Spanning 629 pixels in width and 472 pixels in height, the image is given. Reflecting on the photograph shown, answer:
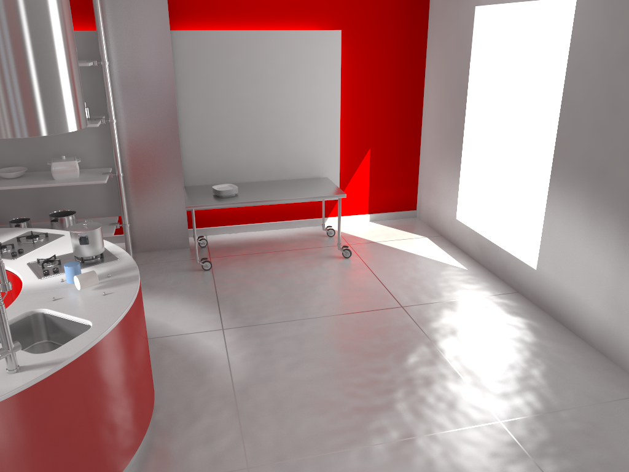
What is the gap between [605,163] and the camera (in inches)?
146

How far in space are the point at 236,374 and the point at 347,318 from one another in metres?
1.11

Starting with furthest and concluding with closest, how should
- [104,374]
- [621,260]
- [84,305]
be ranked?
[621,260]
[84,305]
[104,374]

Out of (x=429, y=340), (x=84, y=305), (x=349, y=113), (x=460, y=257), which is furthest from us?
(x=349, y=113)

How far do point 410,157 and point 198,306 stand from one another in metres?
3.28

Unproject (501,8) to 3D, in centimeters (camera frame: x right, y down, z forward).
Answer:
(178, -216, 518)

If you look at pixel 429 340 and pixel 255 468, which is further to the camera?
pixel 429 340

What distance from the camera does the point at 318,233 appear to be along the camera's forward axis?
20.6 ft

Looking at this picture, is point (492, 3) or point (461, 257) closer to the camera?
point (492, 3)

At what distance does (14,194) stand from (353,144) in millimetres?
3598

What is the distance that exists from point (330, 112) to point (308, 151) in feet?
1.56

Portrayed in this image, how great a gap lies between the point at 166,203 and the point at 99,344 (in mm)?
3349

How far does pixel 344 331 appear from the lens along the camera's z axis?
422 cm

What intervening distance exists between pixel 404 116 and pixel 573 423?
160 inches

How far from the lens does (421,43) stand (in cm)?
612

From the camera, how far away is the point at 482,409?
10.9 feet

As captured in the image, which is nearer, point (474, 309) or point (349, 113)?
point (474, 309)

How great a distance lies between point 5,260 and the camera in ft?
10.8

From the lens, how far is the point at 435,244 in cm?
595

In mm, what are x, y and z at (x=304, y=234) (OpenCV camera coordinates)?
(-117, -18, 6276)

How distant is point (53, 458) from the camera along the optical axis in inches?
91.0

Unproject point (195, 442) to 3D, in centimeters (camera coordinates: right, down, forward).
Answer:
(-68, 117, 308)

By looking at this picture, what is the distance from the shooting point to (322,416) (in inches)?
129
